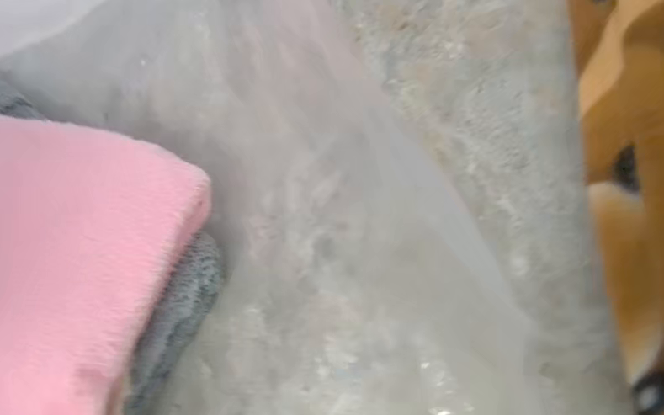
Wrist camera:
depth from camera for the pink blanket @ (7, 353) 26.1 centimetres.
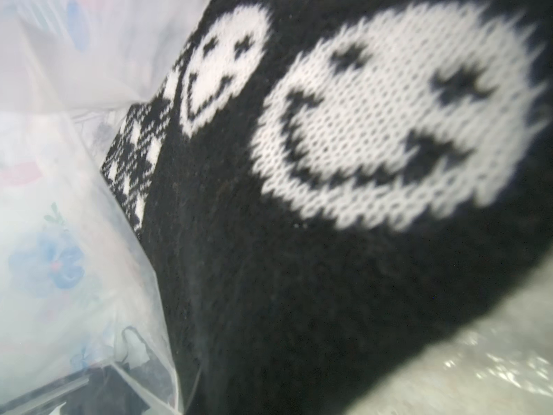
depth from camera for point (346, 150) 7.4 centimetres.
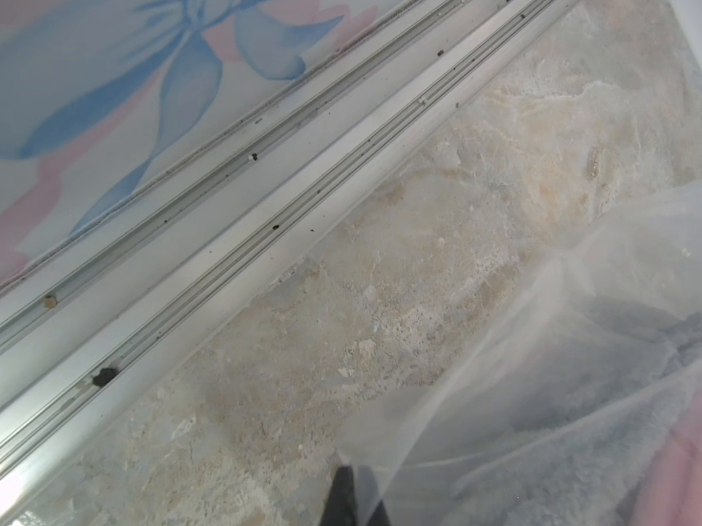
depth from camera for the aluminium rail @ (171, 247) 18.8 centimetres.
